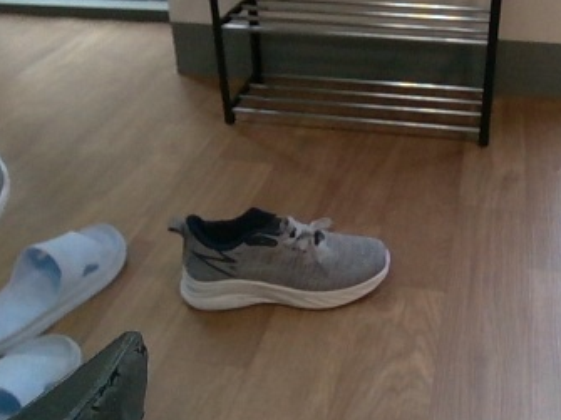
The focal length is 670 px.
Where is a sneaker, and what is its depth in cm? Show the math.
Pixel: (258, 256)
Edge pixels: (183, 259), (389, 259)
Apparent size = 389 - 183 = 206 px
Real size: about 26.2 cm
Distance = focal length * real size / apparent size = 670 * 26.2 / 206 = 85.2 cm
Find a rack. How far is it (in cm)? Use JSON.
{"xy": [444, 109], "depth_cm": 134.7}
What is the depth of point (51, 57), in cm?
158.2
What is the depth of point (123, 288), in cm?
86.6
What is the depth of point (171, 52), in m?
1.619
